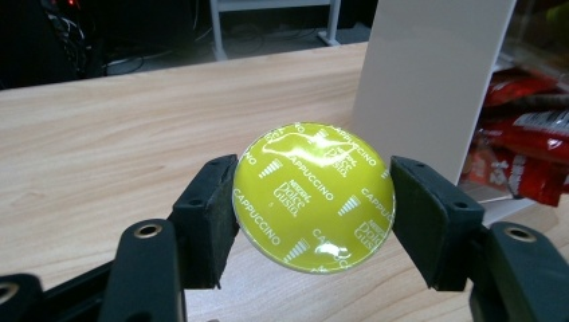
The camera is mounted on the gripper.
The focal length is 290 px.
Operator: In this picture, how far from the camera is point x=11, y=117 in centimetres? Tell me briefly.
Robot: Estimated at 29.9 centimeters.
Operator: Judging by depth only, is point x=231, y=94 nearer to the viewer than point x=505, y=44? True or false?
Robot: False.
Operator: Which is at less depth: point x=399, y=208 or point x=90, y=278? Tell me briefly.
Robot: Point x=90, y=278, by the look of it.
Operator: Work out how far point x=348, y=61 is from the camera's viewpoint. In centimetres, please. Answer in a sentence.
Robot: I'd estimate 41.6 centimeters.
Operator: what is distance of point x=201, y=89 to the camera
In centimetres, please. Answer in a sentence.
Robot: It's roughly 35.0 centimeters from the lens.
